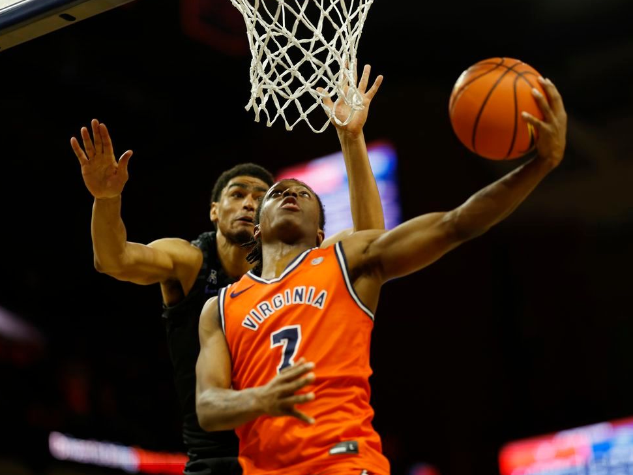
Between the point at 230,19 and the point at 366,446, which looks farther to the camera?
the point at 230,19

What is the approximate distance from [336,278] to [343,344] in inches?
10.5

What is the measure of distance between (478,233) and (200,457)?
216 centimetres

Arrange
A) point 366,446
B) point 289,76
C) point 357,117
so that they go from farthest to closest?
point 289,76 > point 357,117 > point 366,446

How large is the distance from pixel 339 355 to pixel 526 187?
31.8 inches

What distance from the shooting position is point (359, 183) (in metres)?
7.90

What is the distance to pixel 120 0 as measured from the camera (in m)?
7.01

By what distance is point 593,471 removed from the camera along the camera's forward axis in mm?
18924

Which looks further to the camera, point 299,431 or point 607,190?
point 607,190

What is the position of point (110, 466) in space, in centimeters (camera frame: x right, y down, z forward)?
(-199, 221, 2004)

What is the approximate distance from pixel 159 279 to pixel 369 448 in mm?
2336

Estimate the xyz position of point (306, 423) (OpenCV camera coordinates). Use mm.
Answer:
(-29, 547, 6095)

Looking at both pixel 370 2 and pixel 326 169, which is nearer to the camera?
pixel 370 2

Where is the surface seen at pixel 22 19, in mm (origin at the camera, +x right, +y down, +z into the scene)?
(-1033, -766, 7290)

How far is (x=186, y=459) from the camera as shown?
20.6 m

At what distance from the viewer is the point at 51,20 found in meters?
7.24

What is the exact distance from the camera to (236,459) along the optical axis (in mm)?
7776

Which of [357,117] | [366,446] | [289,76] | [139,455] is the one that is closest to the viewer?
[366,446]

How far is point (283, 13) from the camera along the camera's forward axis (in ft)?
27.8

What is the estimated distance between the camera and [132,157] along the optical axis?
81.2ft

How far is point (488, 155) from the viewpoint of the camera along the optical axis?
636 cm

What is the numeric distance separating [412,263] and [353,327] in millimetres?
278

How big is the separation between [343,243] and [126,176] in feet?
3.96
